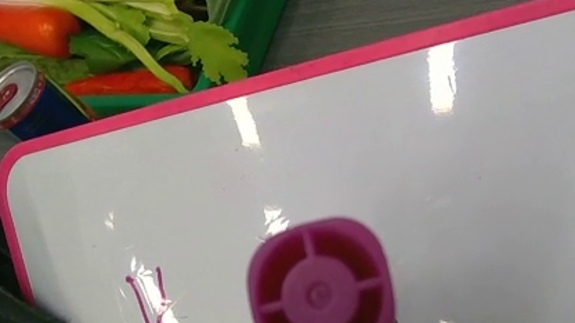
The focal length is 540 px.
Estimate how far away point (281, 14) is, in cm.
48.8
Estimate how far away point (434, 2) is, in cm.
42.2
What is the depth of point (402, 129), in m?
0.179
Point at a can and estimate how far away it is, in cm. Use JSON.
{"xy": [21, 104], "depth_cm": 34.6}
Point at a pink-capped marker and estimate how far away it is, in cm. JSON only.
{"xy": [319, 280], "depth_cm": 6.0}
